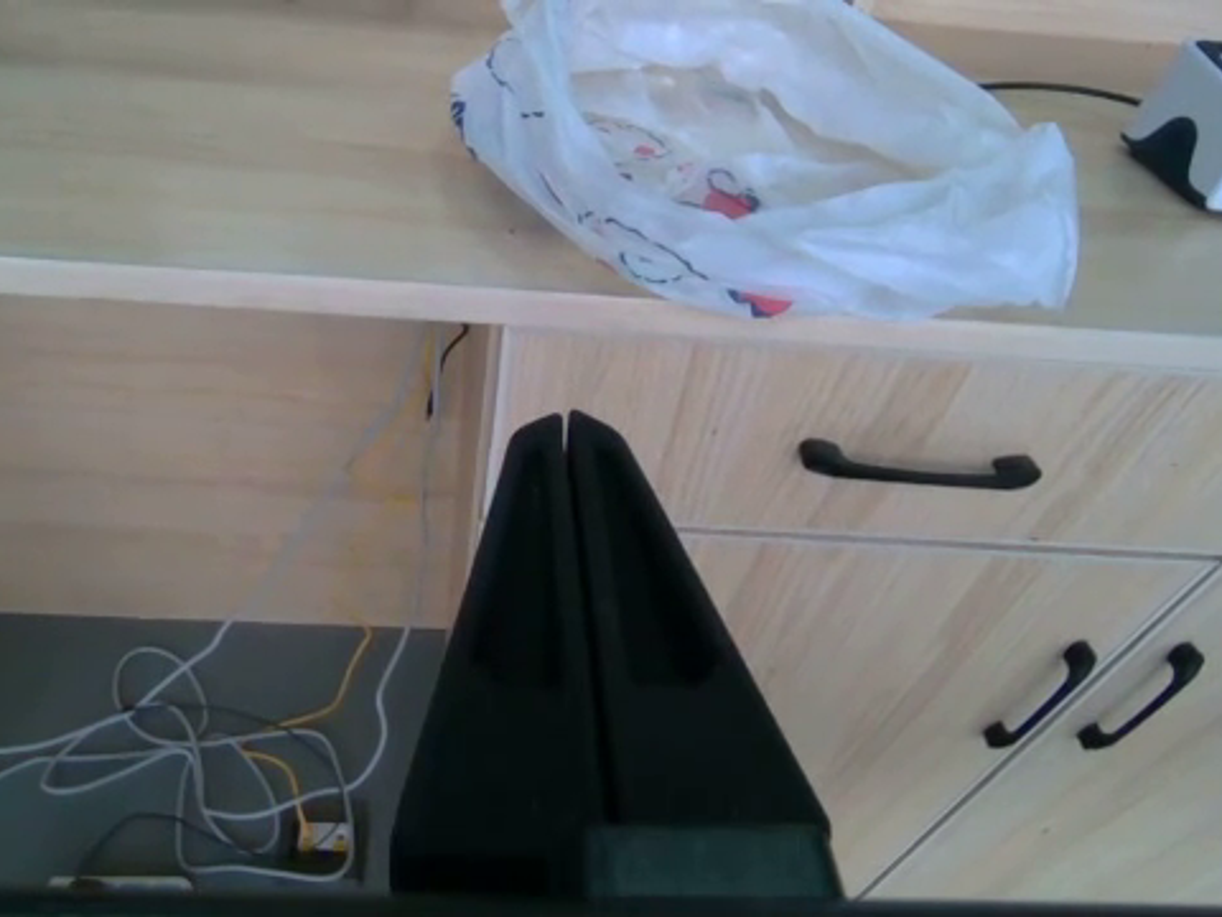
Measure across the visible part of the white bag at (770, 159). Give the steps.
Actual size ≈ 24.4 cm
Endpoints: (479, 159), (1070, 159)
Size in the image = 1070 - 479 = 591 px
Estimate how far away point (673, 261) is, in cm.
32.5
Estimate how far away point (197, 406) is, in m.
0.986
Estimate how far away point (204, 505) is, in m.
1.096
